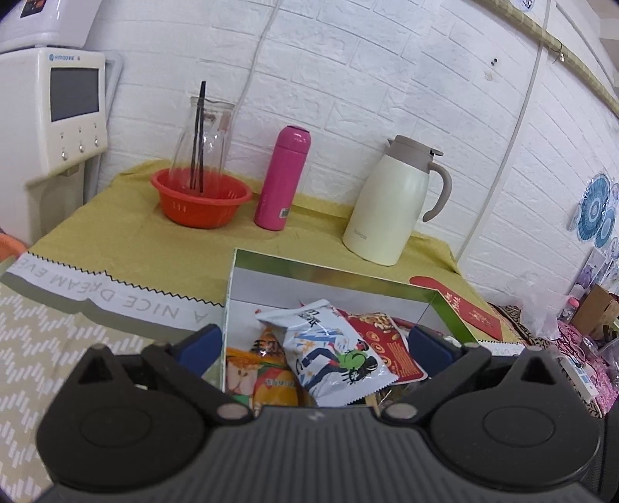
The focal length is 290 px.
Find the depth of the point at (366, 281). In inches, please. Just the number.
13.8
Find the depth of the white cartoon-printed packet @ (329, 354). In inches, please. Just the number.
7.8
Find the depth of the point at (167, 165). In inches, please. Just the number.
20.8
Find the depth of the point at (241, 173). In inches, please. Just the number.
22.8
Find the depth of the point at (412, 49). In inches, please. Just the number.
19.3
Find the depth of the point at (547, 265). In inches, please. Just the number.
34.7
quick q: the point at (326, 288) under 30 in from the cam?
yes
